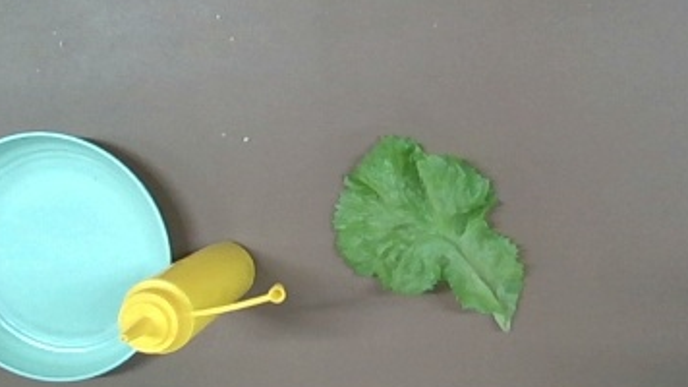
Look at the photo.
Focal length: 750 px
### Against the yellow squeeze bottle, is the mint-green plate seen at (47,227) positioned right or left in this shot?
left

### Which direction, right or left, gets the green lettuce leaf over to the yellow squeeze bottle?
left

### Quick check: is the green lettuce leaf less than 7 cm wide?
no

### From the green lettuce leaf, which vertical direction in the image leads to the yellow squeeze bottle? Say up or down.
down

